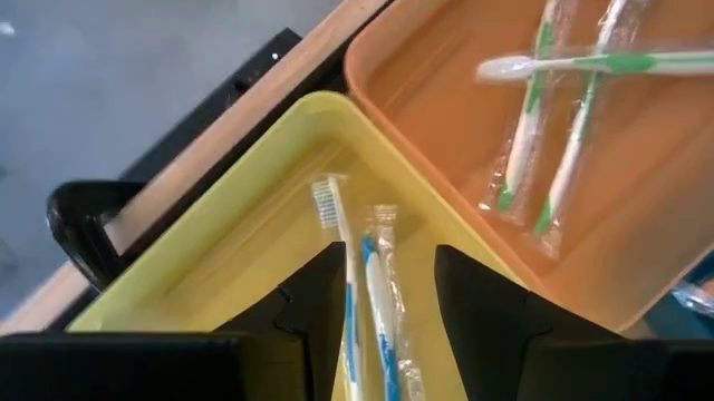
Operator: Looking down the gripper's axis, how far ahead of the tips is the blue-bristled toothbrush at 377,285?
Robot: About 92 millimetres.
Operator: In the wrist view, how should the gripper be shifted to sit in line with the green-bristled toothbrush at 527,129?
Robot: Right by 90 millimetres and up by 24 millimetres.
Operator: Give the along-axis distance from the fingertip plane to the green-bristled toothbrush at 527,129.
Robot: About 121 millimetres.
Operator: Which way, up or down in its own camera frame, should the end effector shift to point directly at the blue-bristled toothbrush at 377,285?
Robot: Down.
